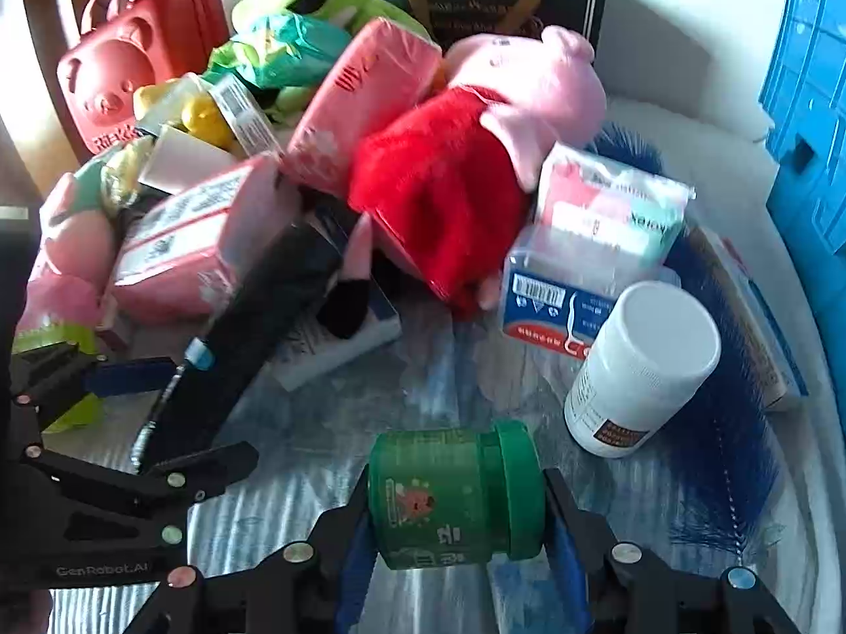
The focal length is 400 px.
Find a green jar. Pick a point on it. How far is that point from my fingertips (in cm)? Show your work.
Where the fingertips would meet: pixel (462, 484), depth ~ 12.9 cm
Green jar: pixel (450, 496), depth ~ 9.2 cm
Ahead = object depth - fingertip depth = 9.2 - 12.9 = -3.7 cm
Right of the fingertips ~ -0.3 cm
Down from the fingertips ~ -0.8 cm
Total distance = sqrt(ahead**2 + right**2 + down**2) = sqrt((-3.7)**2 + (-0.3)**2 + (-0.8)**2) = 3.8 cm
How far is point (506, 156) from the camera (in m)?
0.172
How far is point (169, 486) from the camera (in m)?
0.112
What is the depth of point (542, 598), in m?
0.146
